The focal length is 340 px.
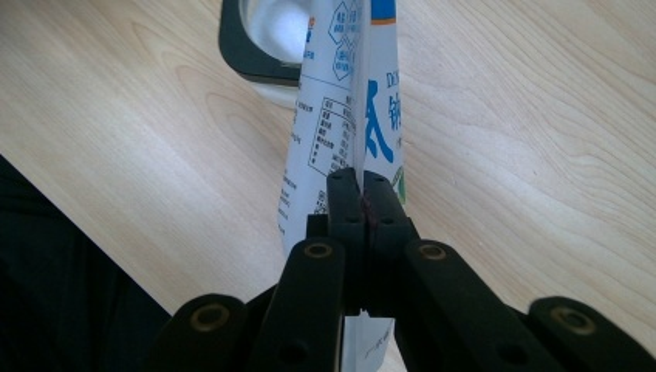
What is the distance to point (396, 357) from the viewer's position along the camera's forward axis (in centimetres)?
24.3

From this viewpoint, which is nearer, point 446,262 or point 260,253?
point 446,262

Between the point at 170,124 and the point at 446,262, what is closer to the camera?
the point at 446,262

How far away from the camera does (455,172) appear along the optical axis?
23.9 centimetres

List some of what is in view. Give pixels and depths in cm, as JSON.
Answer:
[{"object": "white-and-blue printed pouch", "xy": [341, 117], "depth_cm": 13.1}]

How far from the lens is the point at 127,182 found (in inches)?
9.76

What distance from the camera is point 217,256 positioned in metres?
0.25

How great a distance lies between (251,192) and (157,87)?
0.10 m

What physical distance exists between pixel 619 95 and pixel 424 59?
0.452 feet

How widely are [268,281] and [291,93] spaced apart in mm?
134

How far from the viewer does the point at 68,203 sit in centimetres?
25.0

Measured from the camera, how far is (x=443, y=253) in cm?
7.3

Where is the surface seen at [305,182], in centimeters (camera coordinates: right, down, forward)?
(-0.9, -0.2, 14.5)

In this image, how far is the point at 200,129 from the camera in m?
0.24

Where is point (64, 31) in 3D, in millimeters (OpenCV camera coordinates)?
(-194, -114, 247)

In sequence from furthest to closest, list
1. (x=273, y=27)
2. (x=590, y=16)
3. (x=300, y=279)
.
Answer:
(x=590, y=16), (x=273, y=27), (x=300, y=279)

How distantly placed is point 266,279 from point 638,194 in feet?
0.89

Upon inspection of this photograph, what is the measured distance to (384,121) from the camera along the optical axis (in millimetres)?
121
